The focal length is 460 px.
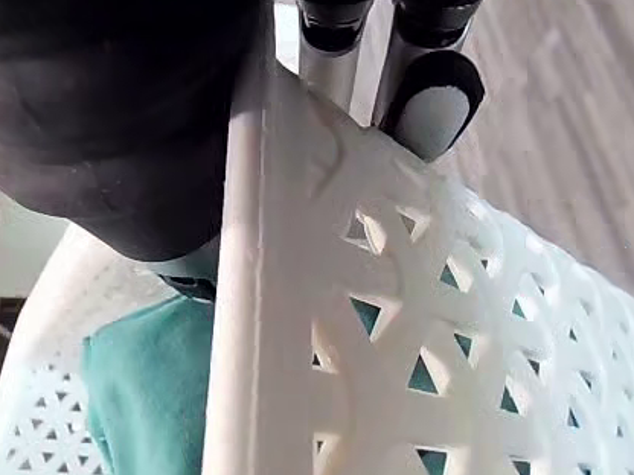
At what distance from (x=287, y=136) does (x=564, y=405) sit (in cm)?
8.5

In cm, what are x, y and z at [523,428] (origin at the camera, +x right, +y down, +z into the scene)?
(3.8, 3.6, 9.0)

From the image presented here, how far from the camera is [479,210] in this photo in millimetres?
111

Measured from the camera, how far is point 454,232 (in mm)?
99

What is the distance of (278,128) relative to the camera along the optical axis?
66 millimetres

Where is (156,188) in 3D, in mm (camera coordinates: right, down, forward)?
(-22, -7, 61)

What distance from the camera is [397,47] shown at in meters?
0.097

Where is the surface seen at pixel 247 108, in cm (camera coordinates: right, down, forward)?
(-1.0, -1.8, 6.3)

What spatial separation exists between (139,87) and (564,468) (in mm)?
102

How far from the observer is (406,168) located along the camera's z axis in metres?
0.094

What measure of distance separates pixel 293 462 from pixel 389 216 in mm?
46

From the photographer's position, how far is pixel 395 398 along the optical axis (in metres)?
0.069

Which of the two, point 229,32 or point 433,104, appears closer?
point 229,32

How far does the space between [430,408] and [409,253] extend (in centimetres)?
2.6

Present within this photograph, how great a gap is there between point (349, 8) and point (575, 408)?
3.94 inches

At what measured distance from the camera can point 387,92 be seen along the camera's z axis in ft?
0.340

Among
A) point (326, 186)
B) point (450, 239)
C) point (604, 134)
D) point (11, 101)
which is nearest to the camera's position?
point (11, 101)

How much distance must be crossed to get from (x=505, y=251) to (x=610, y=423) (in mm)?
48

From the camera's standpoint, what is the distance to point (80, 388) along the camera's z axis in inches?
8.80

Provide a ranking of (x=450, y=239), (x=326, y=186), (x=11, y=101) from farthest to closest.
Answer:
(x=450, y=239) > (x=326, y=186) > (x=11, y=101)

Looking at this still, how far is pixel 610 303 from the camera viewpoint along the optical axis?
0.147m

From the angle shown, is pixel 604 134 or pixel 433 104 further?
pixel 604 134

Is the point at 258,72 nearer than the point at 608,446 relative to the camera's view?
Yes
